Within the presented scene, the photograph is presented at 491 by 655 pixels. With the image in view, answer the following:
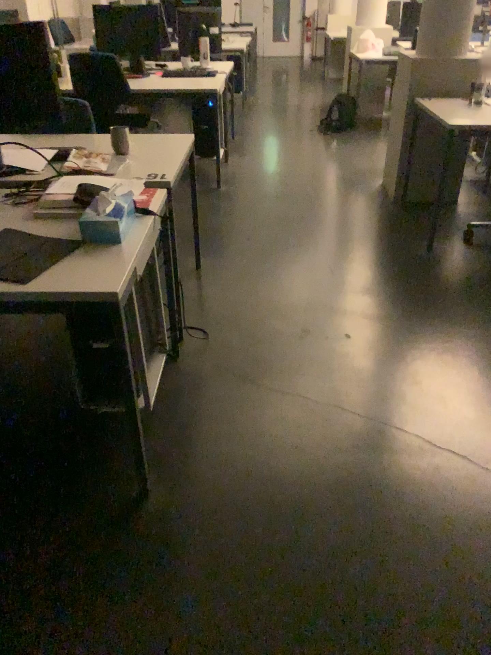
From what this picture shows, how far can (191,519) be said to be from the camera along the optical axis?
1.63m

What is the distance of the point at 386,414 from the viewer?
79.6 inches

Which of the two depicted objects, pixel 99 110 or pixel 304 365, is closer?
pixel 304 365

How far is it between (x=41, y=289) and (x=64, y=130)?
1651 mm

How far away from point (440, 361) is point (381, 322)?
37cm

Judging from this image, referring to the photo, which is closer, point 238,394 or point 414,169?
point 238,394

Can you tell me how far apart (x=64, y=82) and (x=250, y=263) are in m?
1.84

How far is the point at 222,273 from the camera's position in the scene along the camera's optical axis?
3.06 m

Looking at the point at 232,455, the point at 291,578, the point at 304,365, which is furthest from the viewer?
the point at 304,365

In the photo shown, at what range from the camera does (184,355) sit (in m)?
2.38

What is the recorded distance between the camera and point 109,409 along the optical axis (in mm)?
1828

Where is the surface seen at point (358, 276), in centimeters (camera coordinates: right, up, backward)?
(62, 24, -300)

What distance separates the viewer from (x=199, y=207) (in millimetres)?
3918

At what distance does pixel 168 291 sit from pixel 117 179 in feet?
1.61

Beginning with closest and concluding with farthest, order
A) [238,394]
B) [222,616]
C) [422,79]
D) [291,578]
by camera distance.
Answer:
1. [222,616]
2. [291,578]
3. [238,394]
4. [422,79]

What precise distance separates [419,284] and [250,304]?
3.03 ft

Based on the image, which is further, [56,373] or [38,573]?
[56,373]

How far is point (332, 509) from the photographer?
1657 millimetres

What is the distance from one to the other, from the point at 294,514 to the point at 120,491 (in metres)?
0.55

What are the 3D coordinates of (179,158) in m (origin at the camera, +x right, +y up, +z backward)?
(-0.29, 0.71, -2.39)

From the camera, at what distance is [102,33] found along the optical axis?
171 inches

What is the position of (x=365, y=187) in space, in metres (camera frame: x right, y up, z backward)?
(0.95, 1.05, -4.28)

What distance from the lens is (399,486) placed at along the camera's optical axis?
68.1 inches
